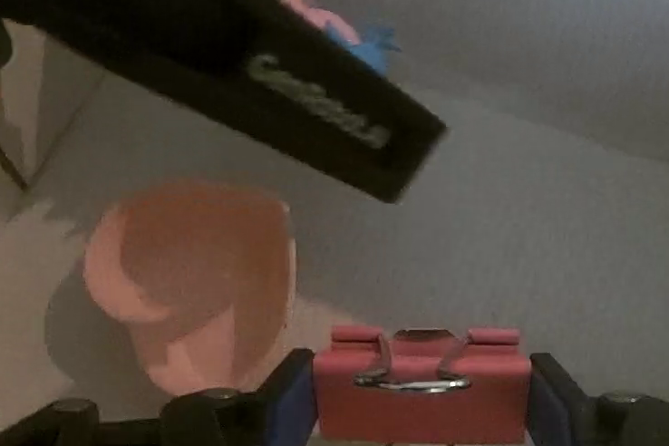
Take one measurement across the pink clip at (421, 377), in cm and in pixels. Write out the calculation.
Real size ≈ 2.2 cm
Edge pixels: (421, 443), (422, 329)
Size in pixels = √((422 − 421)² + (443 − 329)²) = 114 px
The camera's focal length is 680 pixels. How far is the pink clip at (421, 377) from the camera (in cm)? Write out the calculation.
Distance from the camera = focal length × real size ÷ size in pixels = 680 × 2.2 ÷ 114 = 13.1 cm
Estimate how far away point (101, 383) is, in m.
0.20
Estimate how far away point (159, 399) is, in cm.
19.6
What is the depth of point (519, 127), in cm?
25.4
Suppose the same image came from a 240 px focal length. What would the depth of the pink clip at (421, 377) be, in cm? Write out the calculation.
Distance from the camera = focal length × real size ÷ size in pixels = 240 × 2.2 ÷ 114 = 4.6 cm
